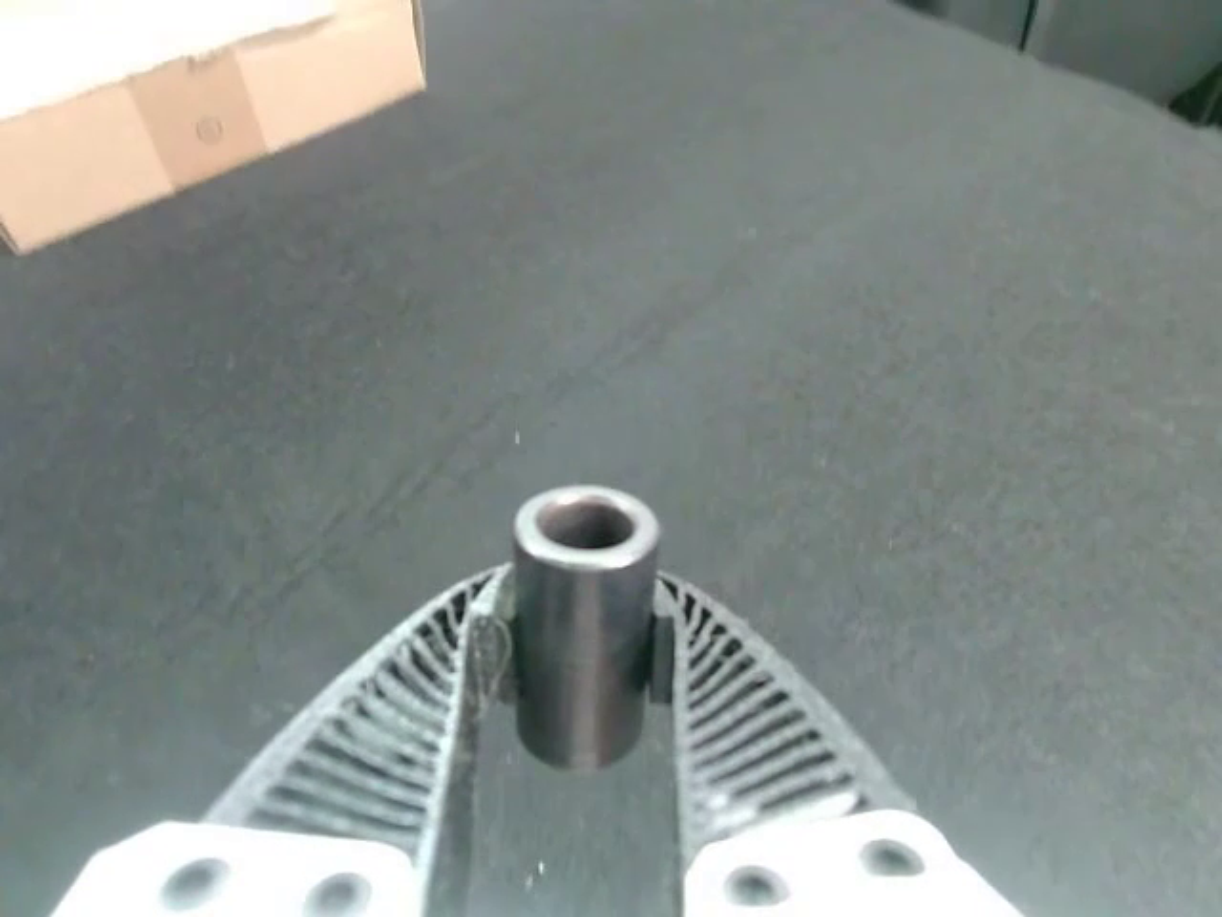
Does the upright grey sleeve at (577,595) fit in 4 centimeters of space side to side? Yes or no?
yes
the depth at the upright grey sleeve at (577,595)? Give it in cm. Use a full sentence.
The upright grey sleeve at (577,595) sits 11.2 centimeters from the camera.
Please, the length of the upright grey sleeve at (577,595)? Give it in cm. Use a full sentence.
The longest side of the upright grey sleeve at (577,595) is approximately 4.1 centimeters.
